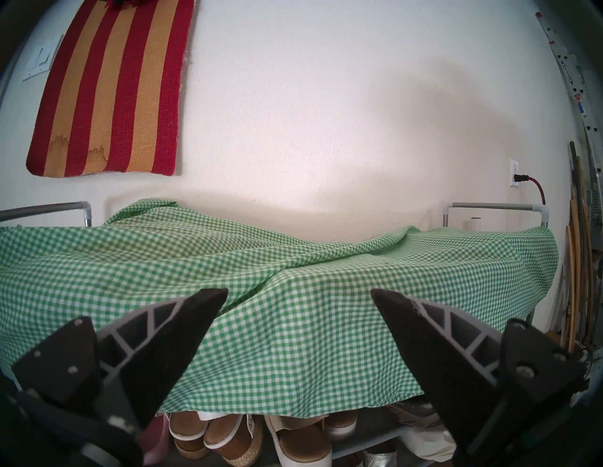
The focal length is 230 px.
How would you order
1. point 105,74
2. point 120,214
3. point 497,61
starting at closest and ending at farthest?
point 120,214 → point 105,74 → point 497,61

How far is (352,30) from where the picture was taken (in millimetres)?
533

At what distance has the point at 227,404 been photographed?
0.586ft

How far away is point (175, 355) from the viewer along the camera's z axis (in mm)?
74

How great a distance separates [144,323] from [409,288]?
214 mm

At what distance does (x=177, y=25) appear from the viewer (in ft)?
1.351

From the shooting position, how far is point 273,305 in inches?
7.19

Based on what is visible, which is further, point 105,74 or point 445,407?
point 105,74

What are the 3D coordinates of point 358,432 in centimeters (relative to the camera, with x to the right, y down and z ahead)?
(8.9, 30.5, 30.2)

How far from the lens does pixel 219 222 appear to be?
15.97 inches

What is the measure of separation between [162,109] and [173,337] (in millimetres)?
519

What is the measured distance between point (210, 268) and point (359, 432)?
338 millimetres

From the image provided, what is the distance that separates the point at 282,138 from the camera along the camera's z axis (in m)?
0.510

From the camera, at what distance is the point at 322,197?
548 millimetres

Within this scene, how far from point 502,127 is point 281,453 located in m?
1.144

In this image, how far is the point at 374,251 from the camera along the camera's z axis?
38.2cm

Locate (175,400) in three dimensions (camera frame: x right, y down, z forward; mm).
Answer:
(-109, 147, 174)

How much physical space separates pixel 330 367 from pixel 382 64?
71.2cm

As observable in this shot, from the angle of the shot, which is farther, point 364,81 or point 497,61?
point 497,61

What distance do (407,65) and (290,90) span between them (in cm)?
37.4

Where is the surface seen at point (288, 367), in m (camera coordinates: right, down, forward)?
(-0.009, 0.112, 0.182)

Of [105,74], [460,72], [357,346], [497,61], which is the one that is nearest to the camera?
[357,346]
